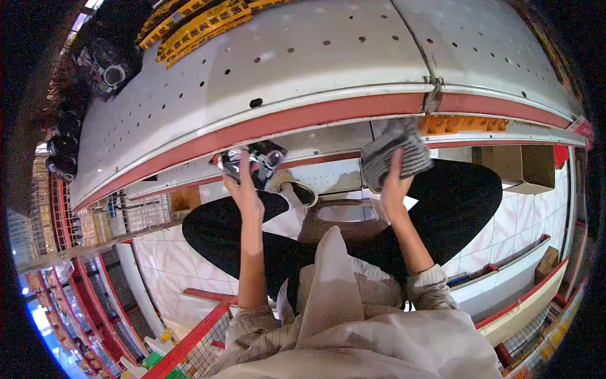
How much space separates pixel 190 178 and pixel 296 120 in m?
0.46

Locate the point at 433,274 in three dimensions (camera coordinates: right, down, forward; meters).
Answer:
(0.262, 0.162, 0.301)

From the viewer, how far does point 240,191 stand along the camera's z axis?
33.8 cm

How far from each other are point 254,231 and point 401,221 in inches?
10.53

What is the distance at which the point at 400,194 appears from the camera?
0.29 m

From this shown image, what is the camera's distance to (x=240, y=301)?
1.100 ft

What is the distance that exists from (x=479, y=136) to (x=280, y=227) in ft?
3.14

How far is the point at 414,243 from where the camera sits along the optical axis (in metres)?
0.31

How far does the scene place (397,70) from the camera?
9.6cm

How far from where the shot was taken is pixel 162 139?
0.13m

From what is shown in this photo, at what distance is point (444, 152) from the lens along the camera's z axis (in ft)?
2.13

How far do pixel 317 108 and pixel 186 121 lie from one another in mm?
101

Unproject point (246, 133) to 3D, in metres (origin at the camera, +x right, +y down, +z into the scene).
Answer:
(-0.043, -0.046, 0.137)

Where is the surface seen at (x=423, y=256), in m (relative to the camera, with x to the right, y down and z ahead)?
(0.236, 0.123, 0.313)

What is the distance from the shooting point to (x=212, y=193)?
0.92 meters

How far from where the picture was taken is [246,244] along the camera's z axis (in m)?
0.35

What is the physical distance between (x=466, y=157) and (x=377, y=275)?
2.280 ft
